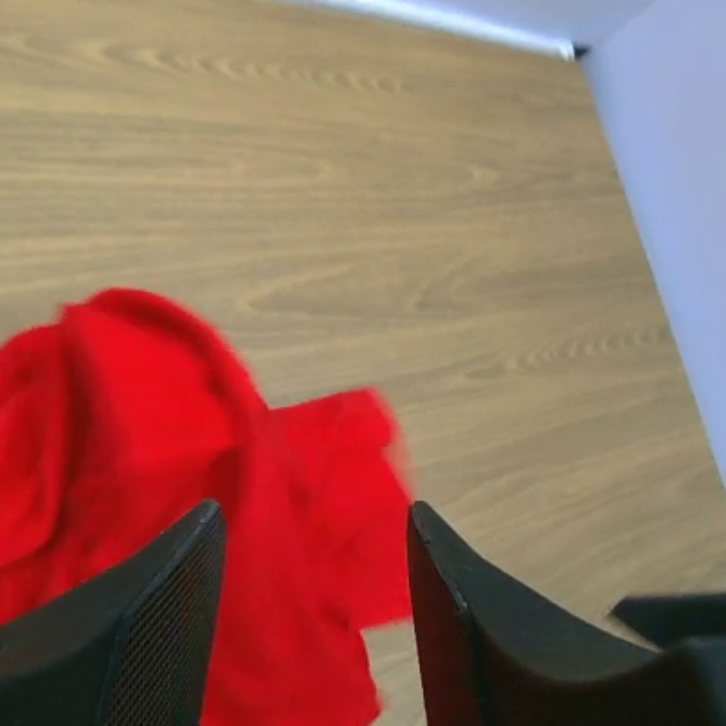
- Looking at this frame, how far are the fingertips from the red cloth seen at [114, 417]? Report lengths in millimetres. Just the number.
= 200
